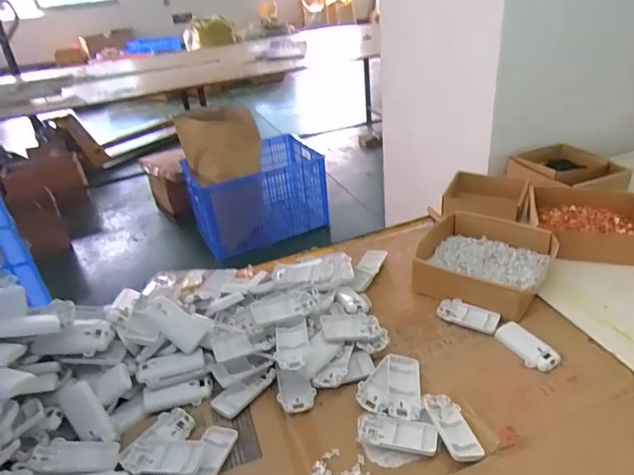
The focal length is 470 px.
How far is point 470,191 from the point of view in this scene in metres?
0.98

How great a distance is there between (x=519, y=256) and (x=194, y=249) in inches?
76.84

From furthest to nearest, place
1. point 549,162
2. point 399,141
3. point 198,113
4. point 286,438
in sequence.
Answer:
1. point 198,113
2. point 399,141
3. point 549,162
4. point 286,438

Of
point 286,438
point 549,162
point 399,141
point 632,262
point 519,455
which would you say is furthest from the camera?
point 399,141

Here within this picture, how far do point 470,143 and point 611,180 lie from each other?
2.025 ft

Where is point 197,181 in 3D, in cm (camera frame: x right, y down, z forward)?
(-52.4, -24.7, 206.3)

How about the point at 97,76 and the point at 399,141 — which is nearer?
the point at 399,141

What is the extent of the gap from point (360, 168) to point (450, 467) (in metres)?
2.45

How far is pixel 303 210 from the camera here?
2.26 metres

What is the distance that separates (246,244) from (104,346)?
1.54m

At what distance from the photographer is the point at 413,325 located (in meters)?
0.75

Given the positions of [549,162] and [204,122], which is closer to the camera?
[549,162]

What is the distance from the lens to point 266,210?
7.162ft

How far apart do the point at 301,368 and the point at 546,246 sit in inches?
19.40

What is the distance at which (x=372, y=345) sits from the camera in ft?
2.30

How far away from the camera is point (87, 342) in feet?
2.19

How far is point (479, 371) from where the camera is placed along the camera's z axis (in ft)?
2.15

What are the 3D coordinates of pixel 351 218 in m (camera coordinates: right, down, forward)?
(0.189, -0.103, 2.558)

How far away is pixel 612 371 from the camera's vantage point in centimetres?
63.0

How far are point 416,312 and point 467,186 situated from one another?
352mm

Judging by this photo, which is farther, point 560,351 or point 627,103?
point 627,103

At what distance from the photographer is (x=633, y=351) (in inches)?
25.69

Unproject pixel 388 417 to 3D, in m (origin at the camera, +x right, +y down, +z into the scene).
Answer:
(0.094, 0.234, 0.603)
